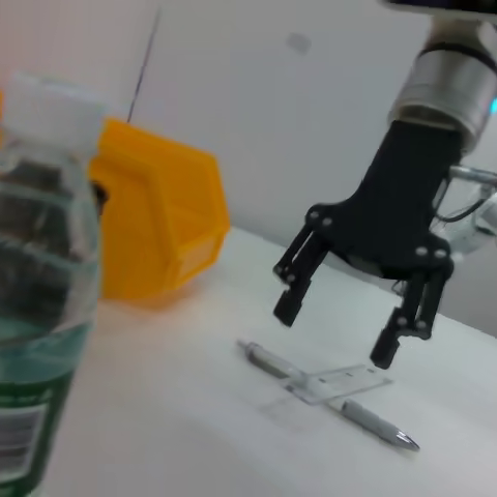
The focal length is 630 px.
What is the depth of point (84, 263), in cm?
21.4
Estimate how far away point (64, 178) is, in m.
0.206
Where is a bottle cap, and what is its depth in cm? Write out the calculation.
Pixel: (49, 111)
Edges: (44, 143), (62, 81)
Span in pixels = sqrt((62 - 44)**2 + (143 - 81)**2) = 65 px
Real span ~ 2.1 cm
Depth = focal length * real span / span in pixels = 630 * 2.1 / 65 = 20.4 cm
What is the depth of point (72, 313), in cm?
21.7
